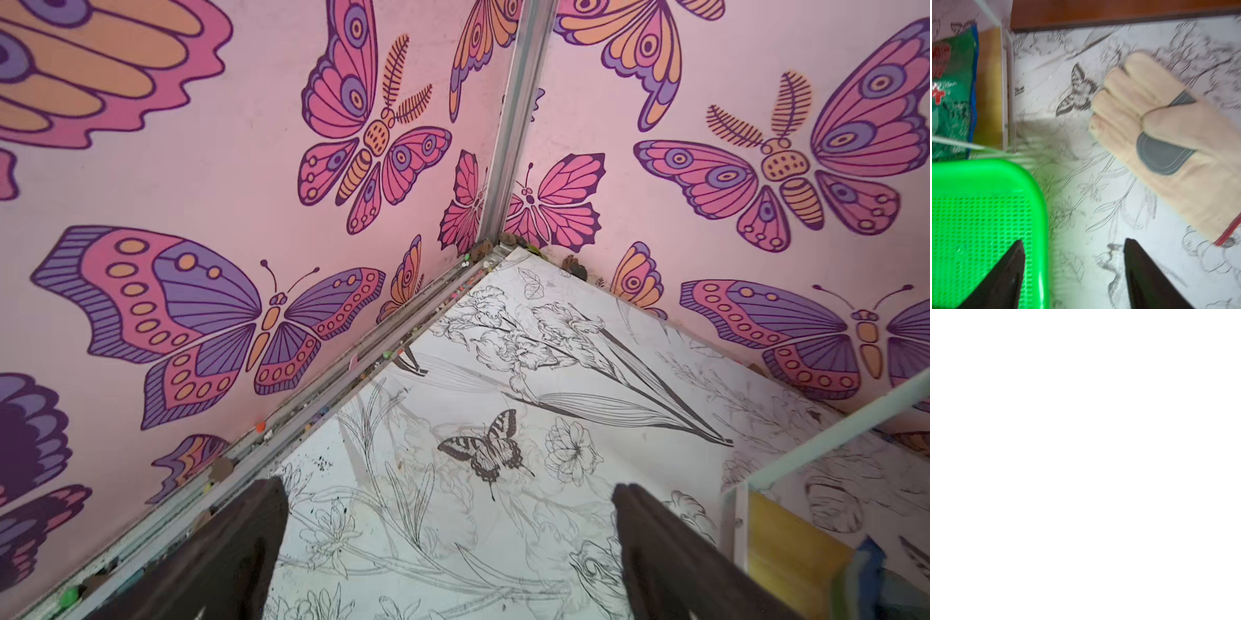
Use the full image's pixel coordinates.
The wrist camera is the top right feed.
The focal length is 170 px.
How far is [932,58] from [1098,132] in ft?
0.834

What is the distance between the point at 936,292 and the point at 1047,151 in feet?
0.953

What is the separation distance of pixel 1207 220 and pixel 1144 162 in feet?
0.328

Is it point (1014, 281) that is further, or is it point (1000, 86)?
point (1000, 86)

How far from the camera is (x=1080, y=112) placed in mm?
284

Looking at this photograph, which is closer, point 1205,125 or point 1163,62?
point 1205,125

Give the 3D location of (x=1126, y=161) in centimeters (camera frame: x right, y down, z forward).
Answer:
(5.7, 0.9, 25.7)

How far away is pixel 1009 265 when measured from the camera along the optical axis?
7.4 centimetres

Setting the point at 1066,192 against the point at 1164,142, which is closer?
the point at 1164,142

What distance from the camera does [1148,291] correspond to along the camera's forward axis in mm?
73

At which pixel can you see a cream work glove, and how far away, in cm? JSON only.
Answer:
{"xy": [1188, 160], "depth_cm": 24.5}

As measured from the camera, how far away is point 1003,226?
0.917 feet

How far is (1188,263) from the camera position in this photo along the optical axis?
0.243 meters

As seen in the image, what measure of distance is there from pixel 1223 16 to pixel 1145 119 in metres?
0.187

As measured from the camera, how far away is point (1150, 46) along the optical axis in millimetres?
278

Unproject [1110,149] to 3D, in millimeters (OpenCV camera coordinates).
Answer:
(34, -7, 261)

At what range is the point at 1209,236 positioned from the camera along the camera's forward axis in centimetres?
22.7

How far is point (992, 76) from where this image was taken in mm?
274
